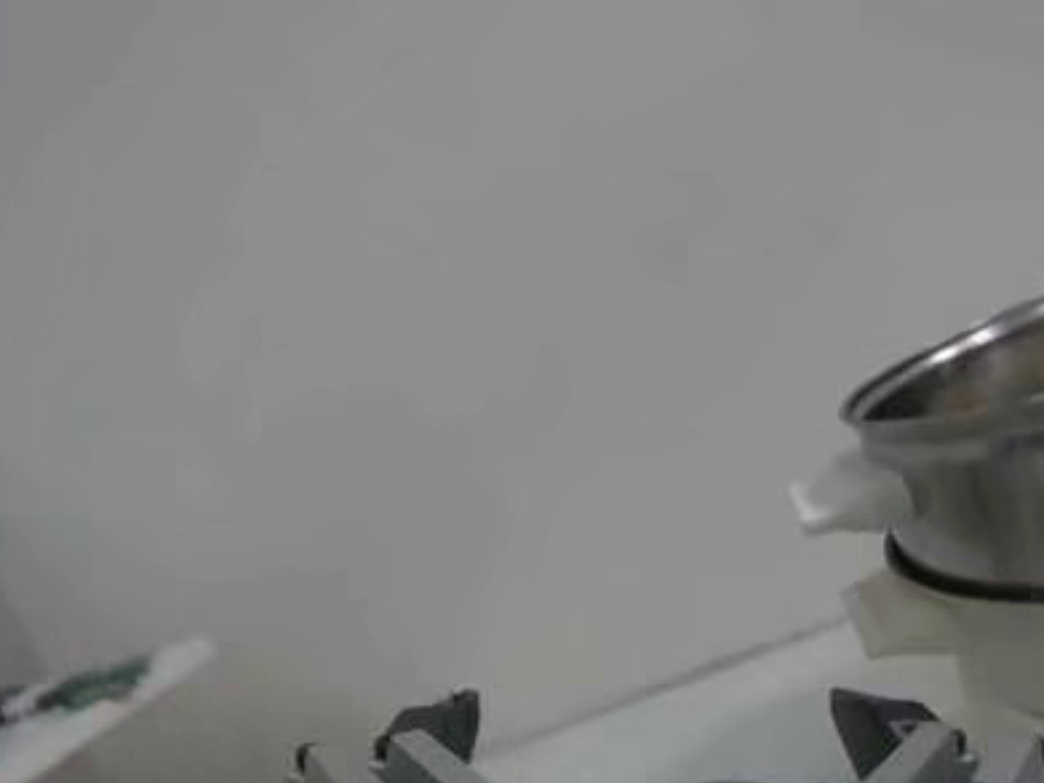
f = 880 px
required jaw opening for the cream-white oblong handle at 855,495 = 0.043 meters
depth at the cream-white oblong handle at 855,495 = 0.368 meters
